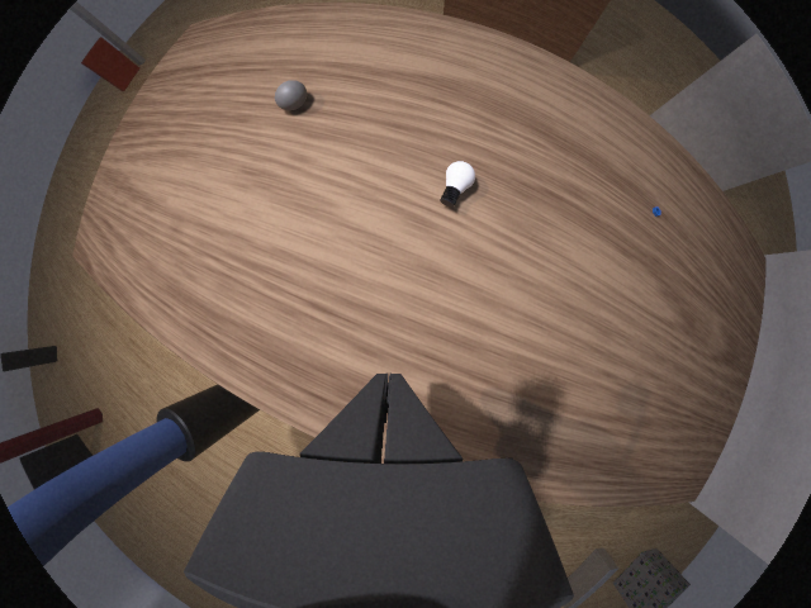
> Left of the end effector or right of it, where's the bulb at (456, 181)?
Right.
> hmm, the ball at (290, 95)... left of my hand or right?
Left.
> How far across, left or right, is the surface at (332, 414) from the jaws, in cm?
7.2 centimetres left.
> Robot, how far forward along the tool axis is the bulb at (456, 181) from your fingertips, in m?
0.129 metres.
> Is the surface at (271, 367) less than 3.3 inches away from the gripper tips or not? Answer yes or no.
No.
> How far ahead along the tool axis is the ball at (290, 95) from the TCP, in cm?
15.9 centimetres.
